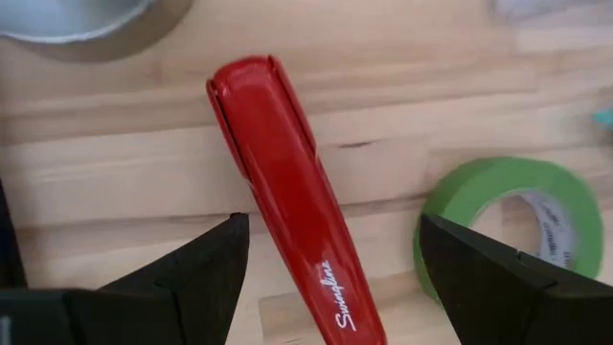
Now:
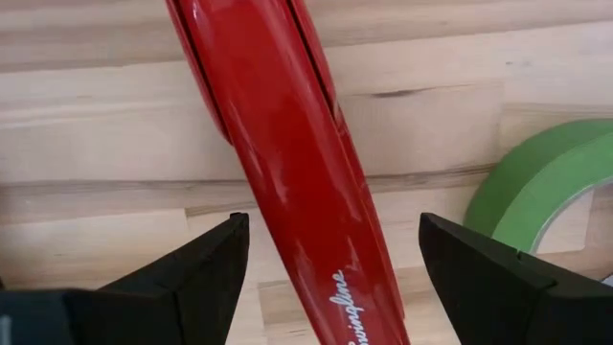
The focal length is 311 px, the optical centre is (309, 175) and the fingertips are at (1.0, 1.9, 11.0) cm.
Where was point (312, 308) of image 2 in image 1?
[310, 291]
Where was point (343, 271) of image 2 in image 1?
[328, 261]
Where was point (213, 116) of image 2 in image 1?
[236, 162]
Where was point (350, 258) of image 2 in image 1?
[333, 251]
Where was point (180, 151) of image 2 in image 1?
[194, 193]
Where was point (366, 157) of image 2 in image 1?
[338, 190]
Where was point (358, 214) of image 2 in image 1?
[336, 225]
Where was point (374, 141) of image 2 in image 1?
[343, 178]
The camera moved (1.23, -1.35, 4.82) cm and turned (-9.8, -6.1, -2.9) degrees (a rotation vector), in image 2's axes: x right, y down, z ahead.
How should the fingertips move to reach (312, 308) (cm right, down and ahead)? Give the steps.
Same point in image 1: (310, 291)
Lens distortion: small
Without the rotation = (310, 291) rotated by (9.8, 6.1, 2.9) degrees = (338, 235)
Disparity in y = 235 − 308 = -73 px
Pixels from centre = 235 − 175 = 60 px
Depth = (focal length × move down − pixels from centre × move ahead) ÷ disparity = (311 × (-1.35) − 60 × 4.82) ÷ (-73) = (-419.85 − 289.2) ÷ (-73) = -709.05 ÷ (-73) = 9.7 cm
Right of the camera = (x − centre x) × depth ÷ focal length = (312 − 309) × 9.7 ÷ 311 = 0.1 cm
Down from the camera = (y − centre y) × depth ÷ focal length = (308 − 175) × 9.7 ÷ 311 = 4.1 cm
Offset = (right, down, depth) − fingertips = (0.1, 4.1, 9.7) − (1.0, 1.9, 11.0) = (-0.9, 2.2, -1.3) cm
If I closed now, would that point be between the fingertips? maybe
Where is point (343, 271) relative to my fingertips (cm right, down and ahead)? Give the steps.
Same point in image 1: (328, 261)
Lens distortion: small
Without the rotation = (328, 261) rotated by (9.8, 6.1, 2.9) degrees = (358, 208)
Disparity in y = 208 − 271 = -63 px
Pixels from centre = 208 − 175 = 33 px
Depth = (focal length × move down − pixels from centre × move ahead) ÷ disparity = (311 × (-1.35) − 33 × 4.82) ÷ (-63) = (-419.85 − 159.06) ÷ (-63) = -578.91 ÷ (-63) = 9.2 cm
Right of the camera = (x − centre x) × depth ÷ focal length = (343 − 309) × 9.2 ÷ 311 = 1.0 cm
Down from the camera = (y − centre y) × depth ÷ focal length = (271 − 175) × 9.2 ÷ 311 = 2.8 cm
Offset = (right, down, depth) − fingertips = (1.0, 2.8, 9.2) − (1.0, 1.9, 11.0) = (0.0, 0.9, -1.8) cm
If I closed now, would that point be between the fingertips? yes
